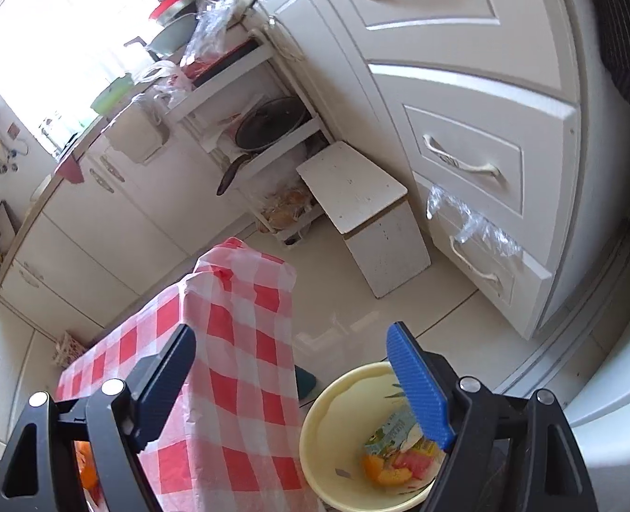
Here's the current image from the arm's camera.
(1) How do point (372, 222) and the milk pouch at (390, 431) compare, which is closer to the camera? Answer in a sentence.
Solution: I'd say the milk pouch at (390, 431).
(2) Find the distance between point (206, 14) and the camera. In metres, please. Tell me briefly.
Solution: Around 0.585 m.
(3) Which object has the greater depth, point (143, 371) or point (124, 423)? Answer in a sentence.
Solution: That's point (143, 371).
(4) Report the depth value at point (236, 42). In metres, please. Tell me briefly.
Solution: 0.682 m, roughly.
(5) depth of point (172, 231)
In metres, please. Answer in a sentence.
Solution: The depth is 1.121 m.
(6) From this vantage point, how far off is point (370, 411)? In metres, please. Tell me briefly.
Solution: Maybe 0.460 m.
(7) how far is it point (124, 423) to the milk pouch at (390, 431)
In metres, please. Tell me briefly.
Solution: About 0.541 m.
